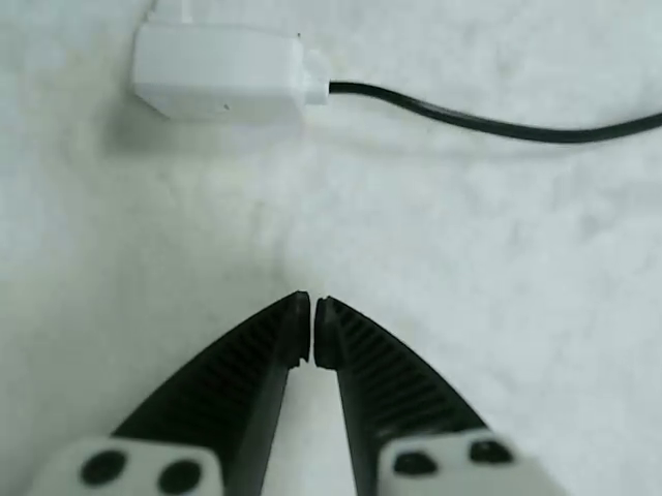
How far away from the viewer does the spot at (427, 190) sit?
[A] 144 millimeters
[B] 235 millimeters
A
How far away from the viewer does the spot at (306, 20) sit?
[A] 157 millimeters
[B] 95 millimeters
A
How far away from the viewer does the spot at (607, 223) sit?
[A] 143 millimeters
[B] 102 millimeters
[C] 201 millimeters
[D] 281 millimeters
A
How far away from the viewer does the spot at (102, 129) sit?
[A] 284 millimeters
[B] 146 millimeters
B
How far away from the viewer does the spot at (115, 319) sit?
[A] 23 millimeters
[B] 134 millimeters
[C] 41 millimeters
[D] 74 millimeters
B
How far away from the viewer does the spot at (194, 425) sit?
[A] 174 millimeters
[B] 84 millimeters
B
